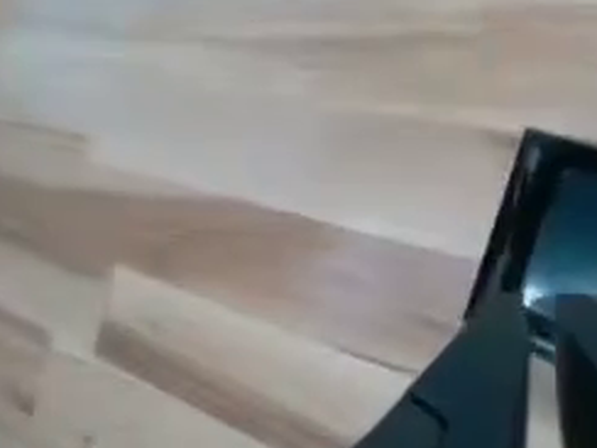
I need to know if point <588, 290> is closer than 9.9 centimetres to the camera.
no
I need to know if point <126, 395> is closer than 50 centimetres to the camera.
yes
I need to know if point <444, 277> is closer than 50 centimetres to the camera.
yes
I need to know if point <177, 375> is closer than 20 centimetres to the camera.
no
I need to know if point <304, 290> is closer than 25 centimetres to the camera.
no
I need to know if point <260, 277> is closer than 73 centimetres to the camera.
yes
